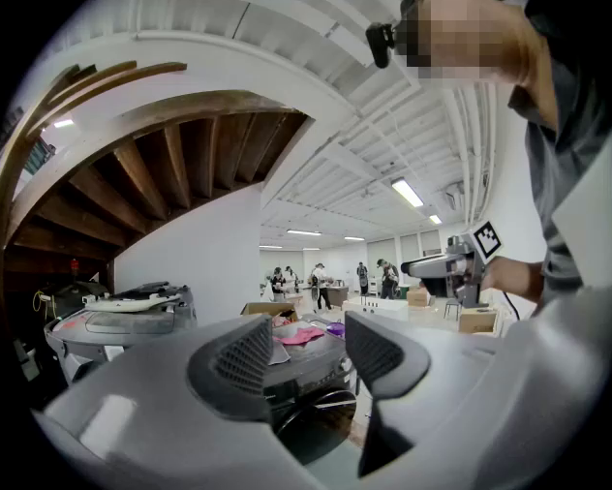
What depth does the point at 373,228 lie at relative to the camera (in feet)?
15.467

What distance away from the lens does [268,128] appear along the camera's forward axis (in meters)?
0.991

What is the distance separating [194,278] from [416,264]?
185.9 cm

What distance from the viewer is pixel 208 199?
152.0cm

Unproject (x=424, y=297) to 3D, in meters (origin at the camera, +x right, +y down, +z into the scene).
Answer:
(3.530, 1.597, 3.502)

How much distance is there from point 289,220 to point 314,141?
2873 mm

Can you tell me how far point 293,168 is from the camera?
151.6cm

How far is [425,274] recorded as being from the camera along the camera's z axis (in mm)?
204

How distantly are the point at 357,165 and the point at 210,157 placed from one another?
1561 millimetres

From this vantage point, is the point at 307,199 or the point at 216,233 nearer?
the point at 216,233

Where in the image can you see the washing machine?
(309, 389)

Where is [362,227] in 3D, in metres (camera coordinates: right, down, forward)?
(1.858, -0.588, 4.578)

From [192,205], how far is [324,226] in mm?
3601

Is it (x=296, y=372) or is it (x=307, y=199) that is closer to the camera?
(x=296, y=372)

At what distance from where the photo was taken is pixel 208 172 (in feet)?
3.479

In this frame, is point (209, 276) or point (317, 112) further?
point (209, 276)

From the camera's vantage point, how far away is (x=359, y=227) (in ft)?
15.004

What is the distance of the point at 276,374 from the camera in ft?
1.531
